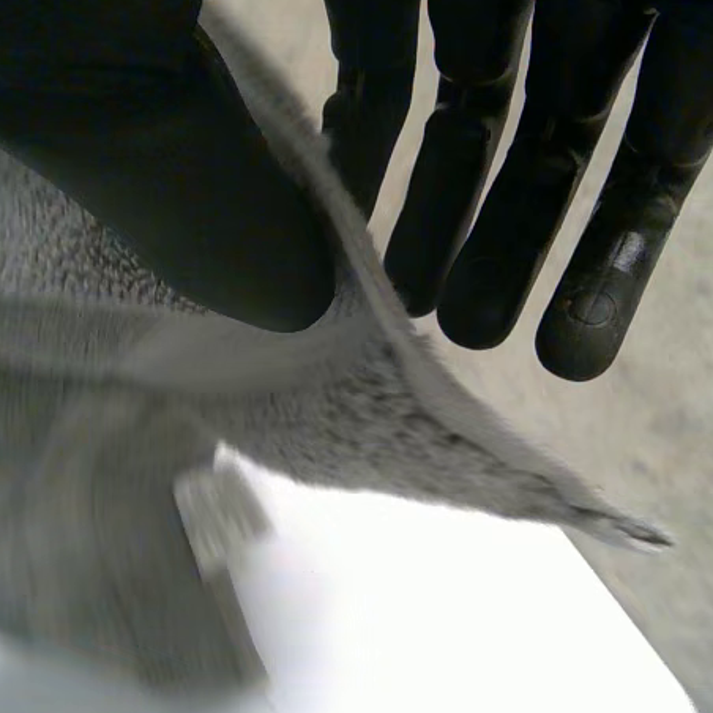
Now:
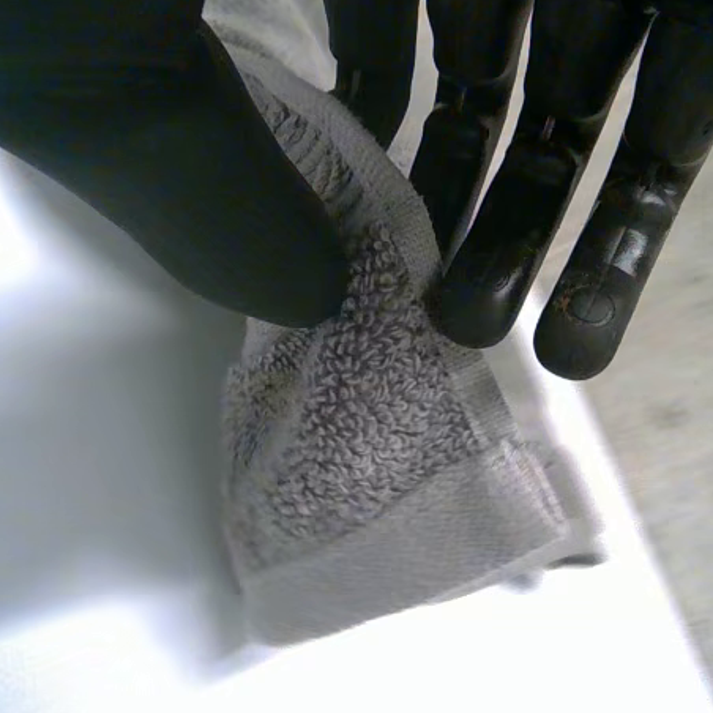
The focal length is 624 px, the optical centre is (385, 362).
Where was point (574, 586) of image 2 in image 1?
[403, 509]
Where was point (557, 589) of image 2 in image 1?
[380, 517]
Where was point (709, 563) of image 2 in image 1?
[554, 450]
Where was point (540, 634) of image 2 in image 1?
[357, 560]
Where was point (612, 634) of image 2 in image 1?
[452, 538]
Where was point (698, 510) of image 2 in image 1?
[533, 408]
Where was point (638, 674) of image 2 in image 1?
[484, 563]
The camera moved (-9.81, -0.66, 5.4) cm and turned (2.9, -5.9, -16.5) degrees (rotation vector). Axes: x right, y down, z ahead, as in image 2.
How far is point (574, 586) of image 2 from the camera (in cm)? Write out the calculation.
Same point in image 1: (403, 509)
Lens distortion: small
Corrected for the turn = (403, 509) rotated by (-2.9, 5.9, 16.5) degrees = (419, 551)
Shift in x = 419 − 574 = -155 px
Pixels from centre = 419 − 385 = 34 px
Depth = (focal length × move right − pixels from centre × move ahead) / shift = (624 × (-9.81) − 34 × 5.4) / (-155) = (-6121.44 − 183.6) / (-155) = -6305.04 / (-155) = 40.7 cm
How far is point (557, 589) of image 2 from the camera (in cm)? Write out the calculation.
Same point in image 1: (380, 517)
Lens distortion: small
Corrected for the turn = (380, 517) rotated by (-2.9, 5.9, 16.5) degrees = (395, 552)
Shift in x = 395 − 557 = -162 px
Pixels from centre = 395 − 385 = 10 px
Depth = (focal length × move right − pixels from centre × move ahead) / shift = (624 × (-9.81) − 10 × 5.4) / (-162) = (-6121.44 − 54) / (-162) = -6175.44 / (-162) = 38.1 cm
